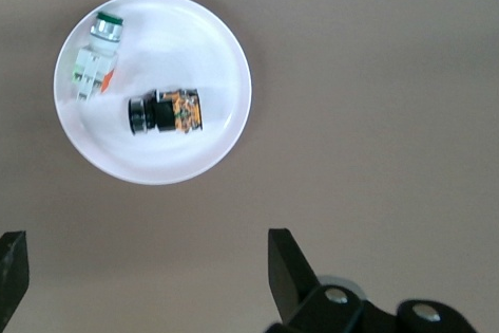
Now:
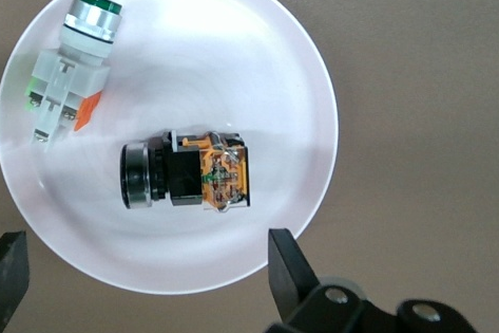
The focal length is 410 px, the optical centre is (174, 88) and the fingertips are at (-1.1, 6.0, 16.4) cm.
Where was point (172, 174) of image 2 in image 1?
[158, 115]
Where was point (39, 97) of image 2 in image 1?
[80, 75]
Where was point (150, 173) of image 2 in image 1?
[145, 115]
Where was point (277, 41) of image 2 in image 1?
[217, 35]
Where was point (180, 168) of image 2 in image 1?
[162, 111]
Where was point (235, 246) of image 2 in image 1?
[196, 155]
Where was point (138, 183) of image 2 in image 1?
[139, 120]
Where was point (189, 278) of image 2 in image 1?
[170, 173]
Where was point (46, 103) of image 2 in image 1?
[85, 78]
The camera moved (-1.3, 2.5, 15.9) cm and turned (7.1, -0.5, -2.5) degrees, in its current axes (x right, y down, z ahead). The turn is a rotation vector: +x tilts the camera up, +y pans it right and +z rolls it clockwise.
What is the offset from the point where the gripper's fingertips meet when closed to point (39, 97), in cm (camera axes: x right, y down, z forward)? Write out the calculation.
In image 1: (80, 75)
Lens distortion: small
Corrected for the turn = (80, 75) rotated by (-7.1, 0.5, 2.5) degrees = (83, 122)
Shift in x = 83 - 39 = 44 px
Pixels from centre = 83 - 174 = -91 px
Depth = (focal length * move right - pixels from centre * move ahead) / shift = (410 * (-1.3) - (-91) * 15.9) / 44 = (-533 - (-1446.9)) / 44 = 913.9 / 44 = 20.8 cm
Right of the camera = (x - centre x) * depth / focal length = (39 - 174) * 20.8 / 410 = -6.8 cm
Down from the camera = (y - centre y) * depth / focal length = (97 - 88) * 20.8 / 410 = 0.5 cm
From the fingertips = (right, down, depth) - fingertips = (-6.8, 0.5, 20.8) - (-1.1, 6.0, 16.4) = (-5.7, -5.5, 4.4) cm
If I closed now, would that point be between the fingertips? no
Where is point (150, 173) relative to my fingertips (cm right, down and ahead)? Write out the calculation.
In image 1: (145, 115)
Lens distortion: small
Corrected for the turn = (145, 115) rotated by (-7.1, 0.5, 2.5) degrees = (146, 165)
Shift in y = 165 - 173 = -8 px, too small to triangulate
Depth by eye: about 21.2 cm
Right of the camera = (x - centre x) * depth / focal length = (150 - 174) * 21.2 / 410 = -1.2 cm
Down from the camera = (y - centre y) * depth / focal length = (173 - 88) * 21.2 / 410 = 4.4 cm
From the fingertips = (right, down, depth) - fingertips = (-1.2, 4.4, 21.2) - (-1.1, 6.0, 16.4) = (-0.1, -1.6, 4.8) cm
If I closed now, would that point be between the fingertips? no
